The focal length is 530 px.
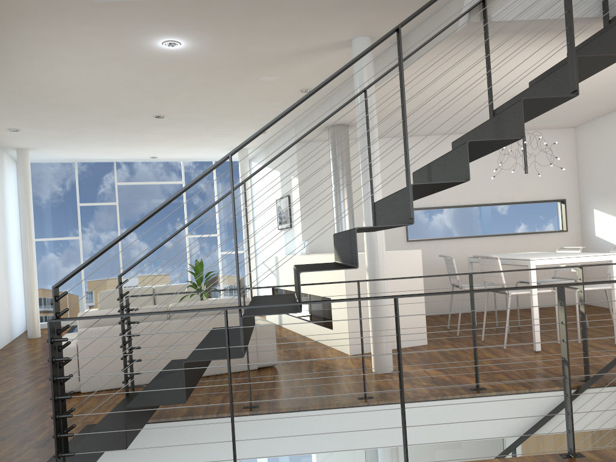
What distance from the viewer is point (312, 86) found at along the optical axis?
193 inches

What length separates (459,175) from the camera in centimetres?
234

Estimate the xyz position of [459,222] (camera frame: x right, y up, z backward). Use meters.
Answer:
(1.89, 0.28, -6.65)

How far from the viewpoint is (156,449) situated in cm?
305

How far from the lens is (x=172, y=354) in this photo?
3.95m

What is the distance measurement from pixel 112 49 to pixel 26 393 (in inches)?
100.0

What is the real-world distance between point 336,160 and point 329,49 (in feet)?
5.67

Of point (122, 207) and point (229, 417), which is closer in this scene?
point (229, 417)

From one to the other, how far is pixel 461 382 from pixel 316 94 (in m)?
3.08

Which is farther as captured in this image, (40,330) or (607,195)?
(40,330)

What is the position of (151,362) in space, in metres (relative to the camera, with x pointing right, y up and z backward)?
(-1.14, -0.86, -3.90)

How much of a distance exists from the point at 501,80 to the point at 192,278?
18.5 ft

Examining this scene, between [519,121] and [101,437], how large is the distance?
225 centimetres

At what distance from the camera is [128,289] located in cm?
651

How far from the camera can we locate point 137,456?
3046mm

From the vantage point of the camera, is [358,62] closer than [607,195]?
Yes

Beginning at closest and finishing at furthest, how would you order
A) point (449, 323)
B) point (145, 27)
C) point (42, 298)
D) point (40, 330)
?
1. point (145, 27)
2. point (449, 323)
3. point (40, 330)
4. point (42, 298)

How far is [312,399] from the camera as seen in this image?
324 cm

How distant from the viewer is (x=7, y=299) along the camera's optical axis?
6.52 metres

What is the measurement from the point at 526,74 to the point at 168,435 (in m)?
3.74

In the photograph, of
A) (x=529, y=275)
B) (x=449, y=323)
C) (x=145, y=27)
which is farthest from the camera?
(x=449, y=323)

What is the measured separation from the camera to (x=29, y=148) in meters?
6.80

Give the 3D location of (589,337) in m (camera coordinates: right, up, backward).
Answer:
(2.41, -0.80, -4.57)
